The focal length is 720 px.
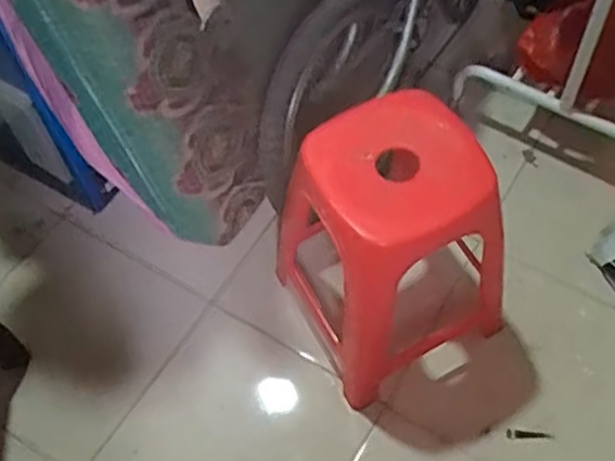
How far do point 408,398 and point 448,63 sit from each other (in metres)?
0.778

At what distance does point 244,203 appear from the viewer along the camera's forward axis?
1455mm

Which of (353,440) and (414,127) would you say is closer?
(414,127)

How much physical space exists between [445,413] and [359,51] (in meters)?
0.727

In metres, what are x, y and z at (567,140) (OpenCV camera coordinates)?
(0.595, -0.206, 1.633)

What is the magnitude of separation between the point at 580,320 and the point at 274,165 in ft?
2.122

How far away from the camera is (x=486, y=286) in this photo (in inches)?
47.22

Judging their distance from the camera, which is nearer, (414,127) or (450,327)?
(414,127)

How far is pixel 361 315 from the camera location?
120.1 cm

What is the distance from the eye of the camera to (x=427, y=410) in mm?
1368

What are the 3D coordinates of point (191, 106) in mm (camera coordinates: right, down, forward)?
(-197, -210, 1220)

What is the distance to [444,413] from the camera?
1378 mm

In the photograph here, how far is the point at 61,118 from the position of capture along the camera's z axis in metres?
1.305

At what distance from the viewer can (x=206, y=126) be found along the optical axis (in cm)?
127.4

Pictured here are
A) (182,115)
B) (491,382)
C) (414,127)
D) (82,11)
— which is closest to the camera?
(82,11)

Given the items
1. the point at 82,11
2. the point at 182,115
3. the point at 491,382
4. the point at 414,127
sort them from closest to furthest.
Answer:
1. the point at 82,11
2. the point at 414,127
3. the point at 182,115
4. the point at 491,382

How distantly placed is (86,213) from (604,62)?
1114mm

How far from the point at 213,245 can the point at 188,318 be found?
0.179 m

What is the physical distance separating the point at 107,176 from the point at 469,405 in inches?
32.87

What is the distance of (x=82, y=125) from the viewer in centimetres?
135.1

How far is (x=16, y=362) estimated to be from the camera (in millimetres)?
1388

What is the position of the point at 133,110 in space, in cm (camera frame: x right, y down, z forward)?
(-28.5, -19.8, 117.9)

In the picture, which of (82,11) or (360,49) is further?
(360,49)
